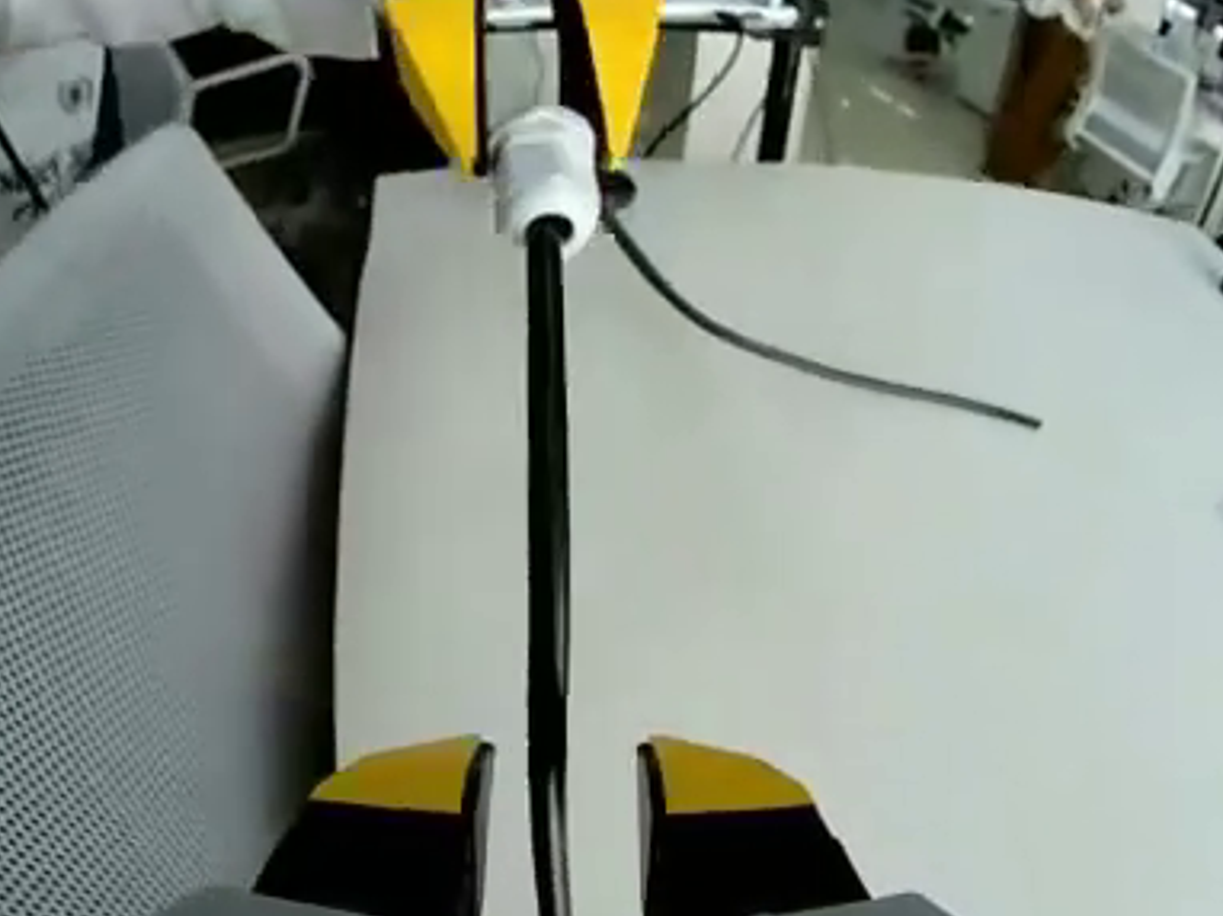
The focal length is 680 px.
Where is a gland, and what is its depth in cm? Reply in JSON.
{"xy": [552, 180], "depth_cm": 11.3}
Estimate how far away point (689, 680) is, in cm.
24.8
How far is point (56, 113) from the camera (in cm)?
62.6
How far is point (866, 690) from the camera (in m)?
0.241
